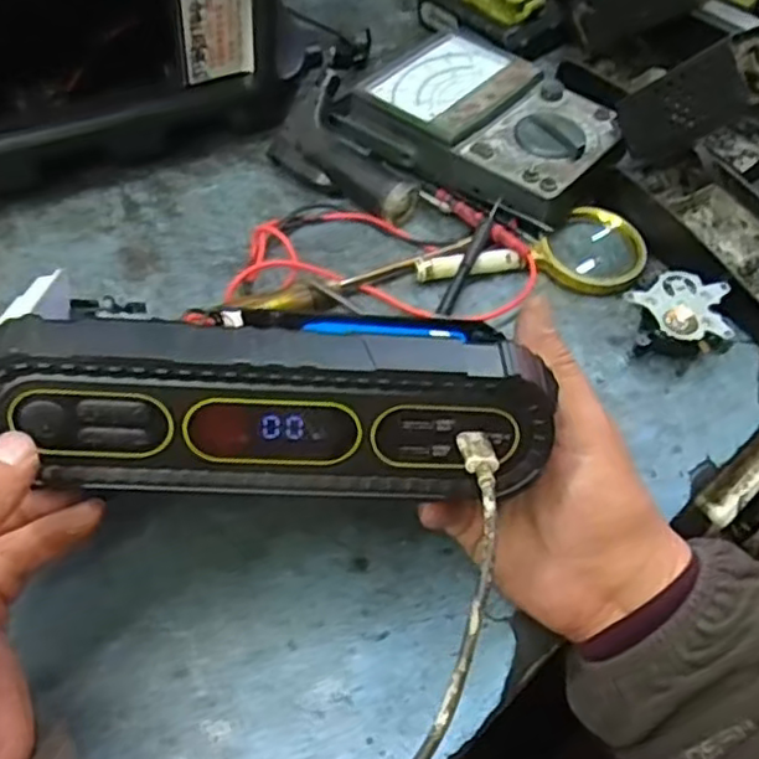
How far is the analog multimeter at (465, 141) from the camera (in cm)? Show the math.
Edge pixels: (373, 72), (598, 183)
Physical size ≈ 17.7 cm
Apparent size = √((598 - 373)² + (183 - 72)²) = 251 px
Focal length ≈ 790 px
Depth = focal length × physical size / apparent size = 790 × 17.7 / 251 = 55.7 cm
